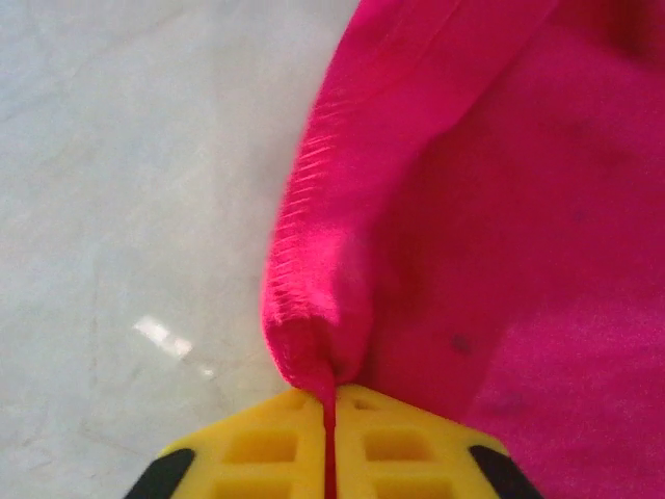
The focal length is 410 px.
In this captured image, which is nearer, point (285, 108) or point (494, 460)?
point (494, 460)

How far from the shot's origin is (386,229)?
8.1 centimetres

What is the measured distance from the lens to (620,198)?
8.1 cm

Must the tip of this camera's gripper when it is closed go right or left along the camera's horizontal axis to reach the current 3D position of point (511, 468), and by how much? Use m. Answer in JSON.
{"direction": "right", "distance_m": 0.026}

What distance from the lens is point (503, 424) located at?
0.287 ft

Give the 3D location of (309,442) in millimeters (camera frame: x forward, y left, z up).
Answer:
(65, 3, -31)

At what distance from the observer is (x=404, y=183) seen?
80mm

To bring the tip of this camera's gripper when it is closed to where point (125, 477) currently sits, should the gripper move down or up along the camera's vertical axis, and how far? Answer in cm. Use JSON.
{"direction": "down", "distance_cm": 1.8}

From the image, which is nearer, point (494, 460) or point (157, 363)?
point (494, 460)

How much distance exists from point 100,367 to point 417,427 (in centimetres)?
6.9

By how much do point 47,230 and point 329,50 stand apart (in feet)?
0.23

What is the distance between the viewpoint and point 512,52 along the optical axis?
7.5cm

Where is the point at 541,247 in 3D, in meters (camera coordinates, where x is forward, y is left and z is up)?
(0.083, -0.044, 0.001)

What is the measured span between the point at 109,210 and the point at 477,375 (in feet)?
0.28

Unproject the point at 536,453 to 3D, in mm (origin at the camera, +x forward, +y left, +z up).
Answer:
(89, -46, -45)

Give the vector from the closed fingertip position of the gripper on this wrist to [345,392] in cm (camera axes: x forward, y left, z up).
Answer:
(-1.0, -0.3, 0.6)

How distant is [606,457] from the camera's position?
0.297 ft

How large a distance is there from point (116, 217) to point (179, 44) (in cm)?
3.7

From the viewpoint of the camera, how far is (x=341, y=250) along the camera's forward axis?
0.259 feet

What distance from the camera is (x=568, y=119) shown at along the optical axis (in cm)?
7.8

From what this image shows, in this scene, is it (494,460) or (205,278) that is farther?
(205,278)

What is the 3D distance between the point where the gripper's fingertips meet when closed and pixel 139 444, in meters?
0.04

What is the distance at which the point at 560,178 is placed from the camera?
0.265 ft

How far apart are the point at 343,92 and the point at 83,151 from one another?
5.4cm

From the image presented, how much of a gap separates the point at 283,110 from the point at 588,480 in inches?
4.16
